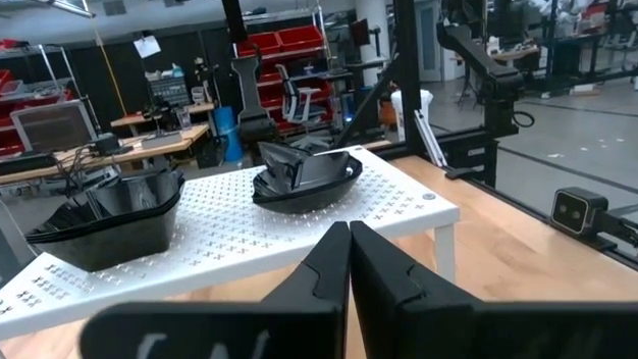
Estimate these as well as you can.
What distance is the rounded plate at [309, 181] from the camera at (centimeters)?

Roughly 25.0 centimeters.

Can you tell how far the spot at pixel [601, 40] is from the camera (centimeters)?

The depth is 415.6 centimeters.

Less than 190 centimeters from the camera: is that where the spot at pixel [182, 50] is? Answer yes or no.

no

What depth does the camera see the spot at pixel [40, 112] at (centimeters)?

Its depth is about 265.0 centimeters.

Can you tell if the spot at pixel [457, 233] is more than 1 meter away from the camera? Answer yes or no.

no

